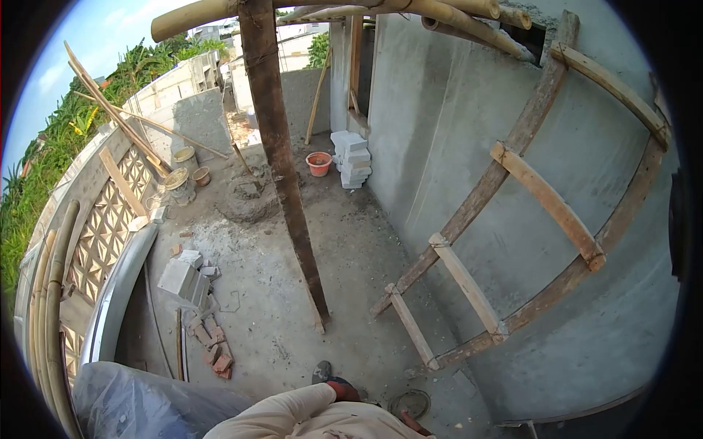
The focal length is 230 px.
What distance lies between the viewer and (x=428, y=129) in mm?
1248

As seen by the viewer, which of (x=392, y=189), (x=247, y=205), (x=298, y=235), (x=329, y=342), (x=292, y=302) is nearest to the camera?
(x=298, y=235)

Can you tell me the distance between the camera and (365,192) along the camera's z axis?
7.698ft

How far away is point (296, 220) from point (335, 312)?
1.206 m

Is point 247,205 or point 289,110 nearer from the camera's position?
point 247,205

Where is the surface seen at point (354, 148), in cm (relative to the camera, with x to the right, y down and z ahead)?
(10.4, -75.6, 211.2)

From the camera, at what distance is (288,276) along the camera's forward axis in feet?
5.740

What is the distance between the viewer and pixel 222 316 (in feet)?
4.824

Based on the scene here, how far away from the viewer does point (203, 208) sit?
2265 millimetres

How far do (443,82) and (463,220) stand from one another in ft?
2.645

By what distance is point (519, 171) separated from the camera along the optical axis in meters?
0.525

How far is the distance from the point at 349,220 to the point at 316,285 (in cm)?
126.6

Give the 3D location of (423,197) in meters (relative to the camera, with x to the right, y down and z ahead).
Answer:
(0.554, -0.196, 1.503)

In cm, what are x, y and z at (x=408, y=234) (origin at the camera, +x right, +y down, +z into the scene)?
(53.9, 7.1, 185.2)

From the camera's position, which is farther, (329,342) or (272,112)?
(329,342)

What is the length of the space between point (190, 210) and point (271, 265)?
144.7 cm

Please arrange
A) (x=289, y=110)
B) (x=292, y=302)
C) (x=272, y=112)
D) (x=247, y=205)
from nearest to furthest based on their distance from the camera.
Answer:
(x=272, y=112) → (x=292, y=302) → (x=247, y=205) → (x=289, y=110)

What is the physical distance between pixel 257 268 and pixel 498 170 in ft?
5.873

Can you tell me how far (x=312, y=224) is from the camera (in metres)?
2.074

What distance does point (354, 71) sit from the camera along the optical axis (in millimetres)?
2025

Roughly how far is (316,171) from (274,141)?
2.209 m

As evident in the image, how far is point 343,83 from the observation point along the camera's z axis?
2.337 meters

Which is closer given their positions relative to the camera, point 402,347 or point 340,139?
point 402,347
